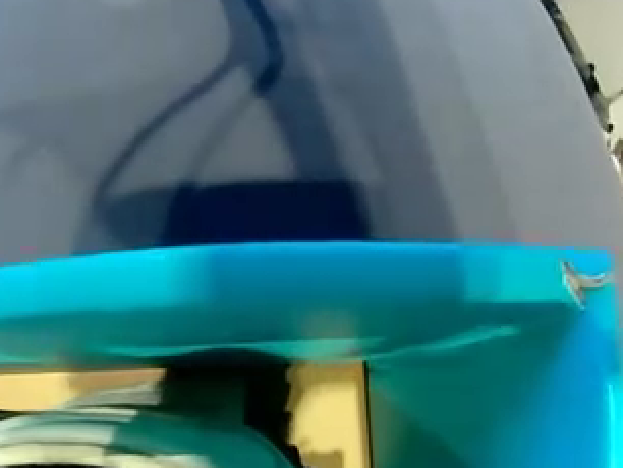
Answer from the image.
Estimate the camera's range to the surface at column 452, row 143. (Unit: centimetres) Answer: 24.6 cm
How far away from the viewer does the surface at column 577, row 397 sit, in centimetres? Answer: 6.4 cm
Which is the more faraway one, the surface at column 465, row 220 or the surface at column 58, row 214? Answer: the surface at column 465, row 220
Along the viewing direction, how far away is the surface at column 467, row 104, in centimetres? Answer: 26.0 cm
